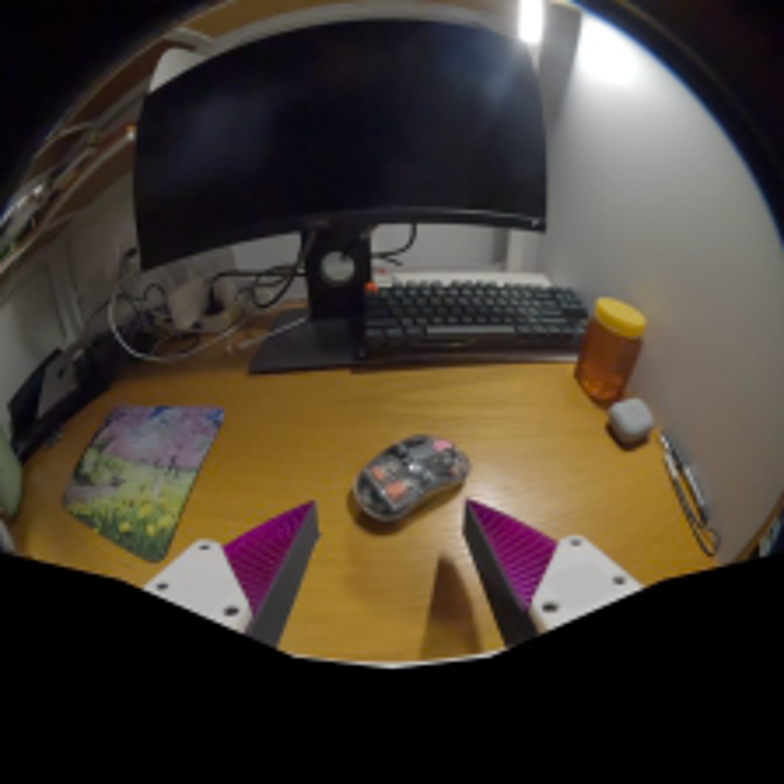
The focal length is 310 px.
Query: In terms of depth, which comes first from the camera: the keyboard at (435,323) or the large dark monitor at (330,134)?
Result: Closer: the large dark monitor
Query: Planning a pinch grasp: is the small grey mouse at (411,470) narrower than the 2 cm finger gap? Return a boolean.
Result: False
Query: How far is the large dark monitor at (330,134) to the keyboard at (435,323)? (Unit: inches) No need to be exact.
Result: Straight line: 11 in.
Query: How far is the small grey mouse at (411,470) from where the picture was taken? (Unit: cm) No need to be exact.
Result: 23 cm from the camera.
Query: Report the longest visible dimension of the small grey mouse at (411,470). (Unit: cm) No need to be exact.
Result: Approximately 9 cm.
